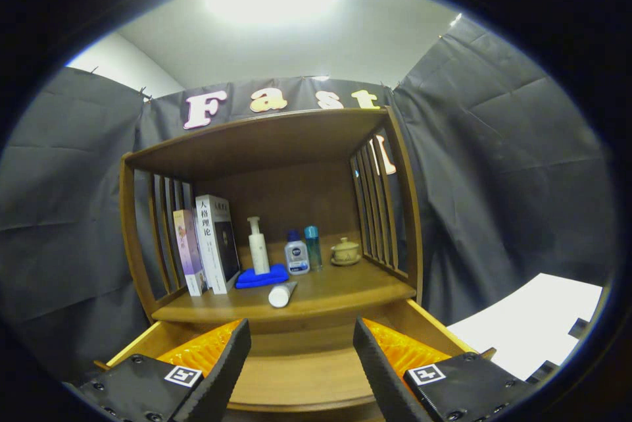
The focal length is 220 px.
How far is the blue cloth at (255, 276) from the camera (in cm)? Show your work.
Physical size: about 13.0 cm
Endpoints: (237, 280), (287, 272)
Size in pixels = sqrt((287 - 237)^2 + (280 - 272)^2) = 51 px
Depth = focal length * physical size / size in pixels = 220 * 13.0 / 51 = 56.1 cm
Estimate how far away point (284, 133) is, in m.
0.39
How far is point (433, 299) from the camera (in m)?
1.01
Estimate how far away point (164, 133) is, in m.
0.93
